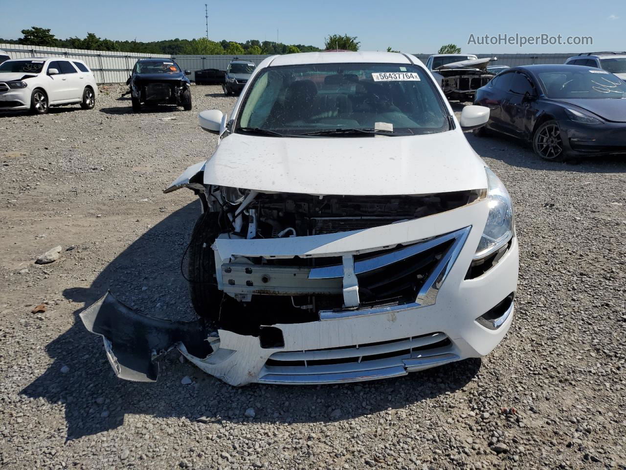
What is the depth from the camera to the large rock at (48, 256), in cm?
430.5
